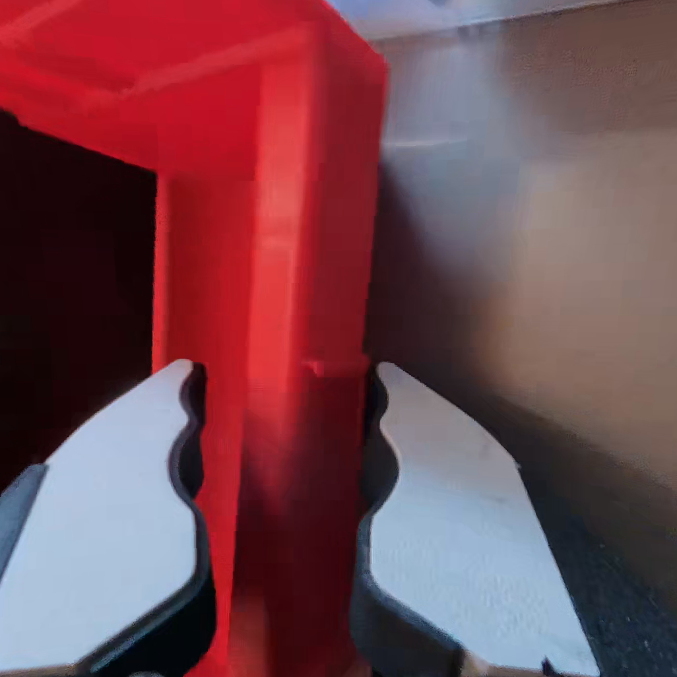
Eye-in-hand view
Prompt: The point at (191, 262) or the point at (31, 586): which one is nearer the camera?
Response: point at (31, 586)

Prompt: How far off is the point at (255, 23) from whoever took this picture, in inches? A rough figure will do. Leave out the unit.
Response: 4

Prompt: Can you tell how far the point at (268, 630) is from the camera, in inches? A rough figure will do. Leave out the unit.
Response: 4

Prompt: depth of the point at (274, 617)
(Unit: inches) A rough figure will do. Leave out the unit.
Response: 4

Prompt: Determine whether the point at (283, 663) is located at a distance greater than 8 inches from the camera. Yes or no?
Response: No

